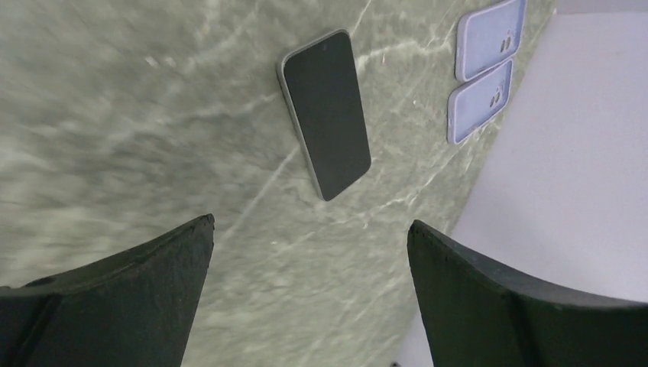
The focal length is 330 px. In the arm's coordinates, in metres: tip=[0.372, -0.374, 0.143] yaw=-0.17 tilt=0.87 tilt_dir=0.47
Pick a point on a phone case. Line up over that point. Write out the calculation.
Phone case: pixel (489, 30)
Where the gripper would land: (196, 159)
Gap right in the picture ≈ 0.382 m
Gap up in the picture ≈ 0.091 m
Picture right, in the arm's axes = (cos(yaw), sin(yaw)) = (cos(-0.17), sin(-0.17)) = (0.986, -0.169)
Picture up, in the arm's axes = (-sin(yaw), cos(yaw)) = (0.169, 0.986)
Move = gap right × picture right + gap up × picture up = 0.382 × (0.986, -0.169) + 0.091 × (0.169, 0.986) = (0.392, 0.025) m
New position = tip + move = (0.372, -0.374) + (0.392, 0.025) = (0.764, -0.349) m
Length of the move = √(0.392² + 0.025²) = 0.393 m
Lined up to begin with (within 0.02 m)? 0.393 ≥ 0.02, so no
